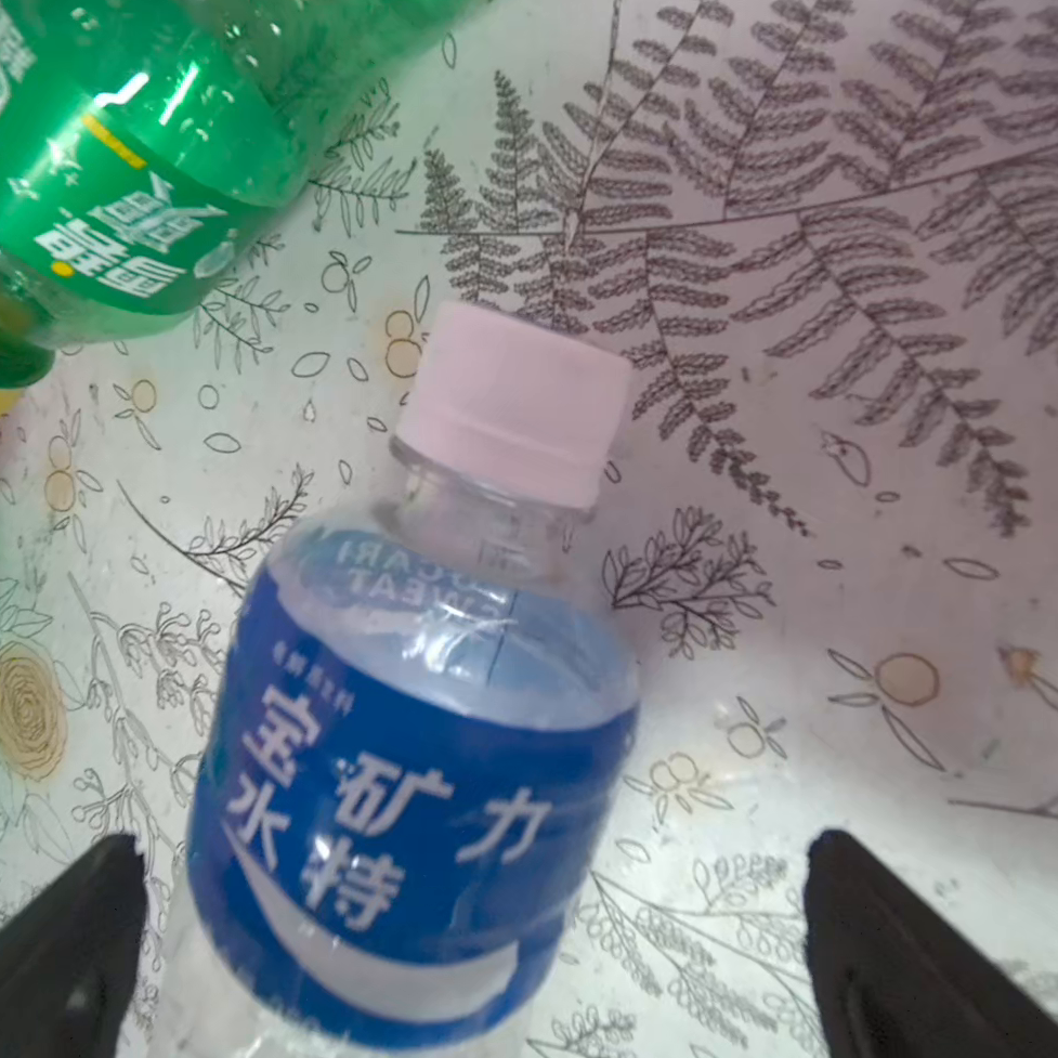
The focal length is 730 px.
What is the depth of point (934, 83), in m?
0.111
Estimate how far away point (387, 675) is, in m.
0.089
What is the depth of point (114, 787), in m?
0.203
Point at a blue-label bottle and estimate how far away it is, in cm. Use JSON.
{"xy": [417, 729], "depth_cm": 8.7}
